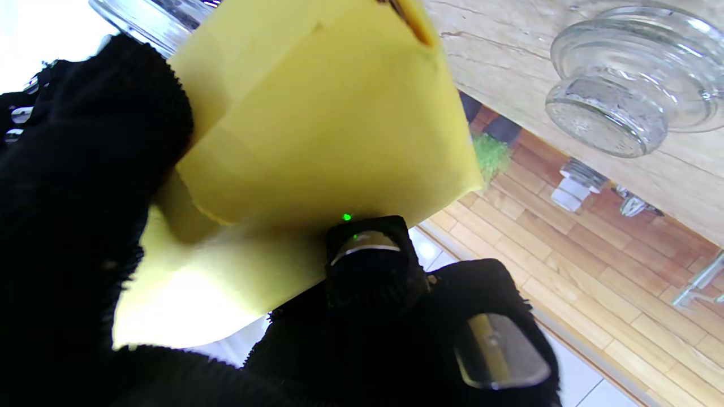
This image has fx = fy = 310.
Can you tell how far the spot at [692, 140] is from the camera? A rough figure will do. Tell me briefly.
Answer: Somewhere near 21 cm.
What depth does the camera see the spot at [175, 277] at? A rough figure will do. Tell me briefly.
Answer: Estimated at 9 cm.
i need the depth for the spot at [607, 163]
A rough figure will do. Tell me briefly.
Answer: Estimated at 35 cm.
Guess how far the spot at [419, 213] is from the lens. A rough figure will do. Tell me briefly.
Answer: Approximately 10 cm.
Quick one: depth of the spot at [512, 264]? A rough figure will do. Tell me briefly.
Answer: That's 52 cm.
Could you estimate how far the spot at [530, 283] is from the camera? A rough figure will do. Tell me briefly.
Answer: That's 51 cm.
